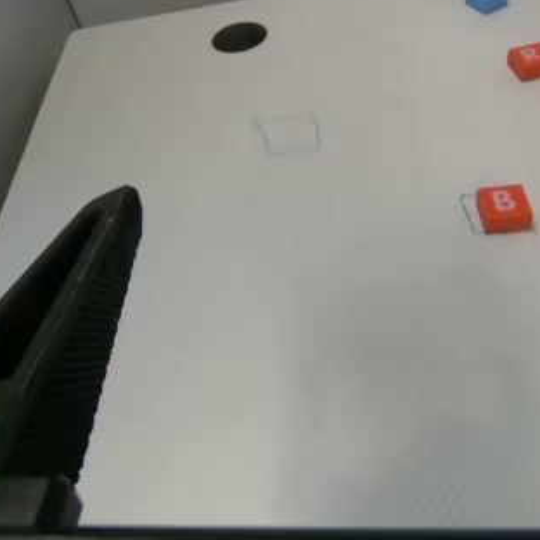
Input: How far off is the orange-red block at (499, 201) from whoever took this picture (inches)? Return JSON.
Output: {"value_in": 14.6}
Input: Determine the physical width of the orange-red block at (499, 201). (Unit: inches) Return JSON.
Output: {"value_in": 1.3}
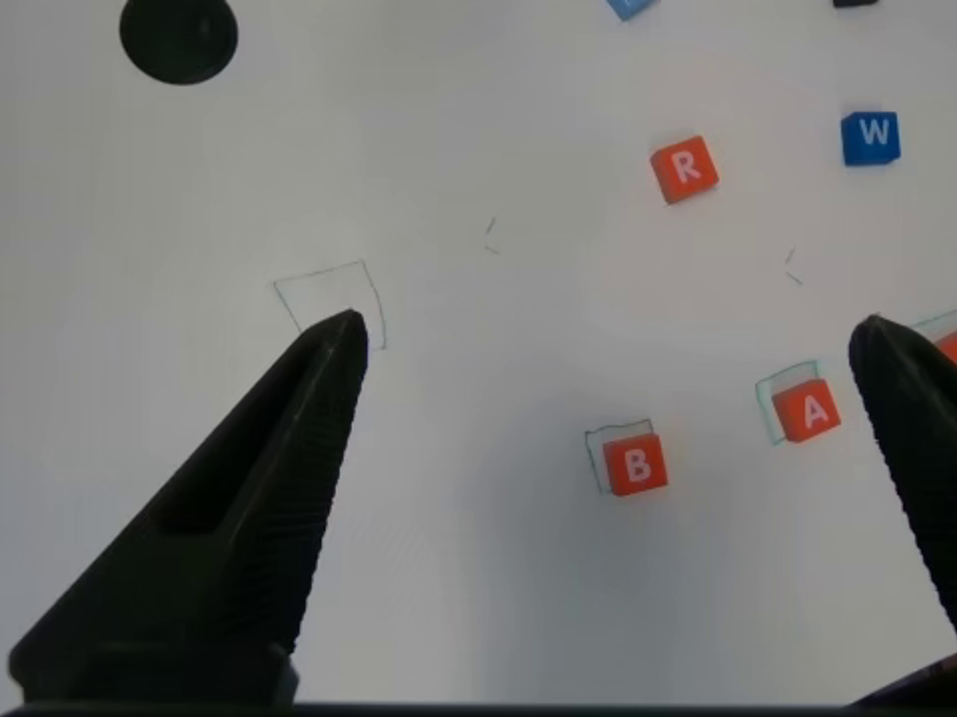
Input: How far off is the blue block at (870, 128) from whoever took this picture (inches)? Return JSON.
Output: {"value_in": 15.6}
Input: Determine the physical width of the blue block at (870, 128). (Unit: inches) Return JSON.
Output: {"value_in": 1.3}
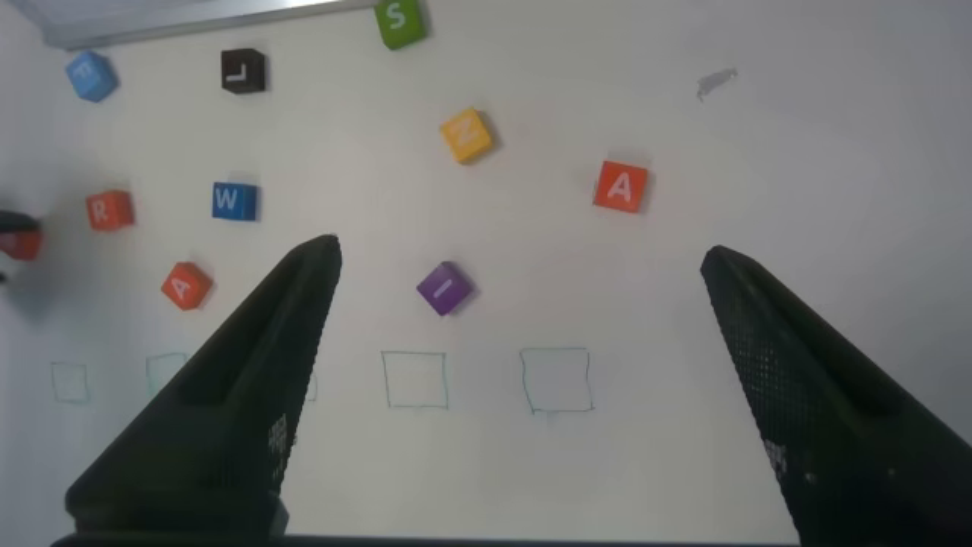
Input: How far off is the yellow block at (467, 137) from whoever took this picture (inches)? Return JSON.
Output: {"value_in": 13.9}
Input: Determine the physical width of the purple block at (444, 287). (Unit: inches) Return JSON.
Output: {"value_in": 1.2}
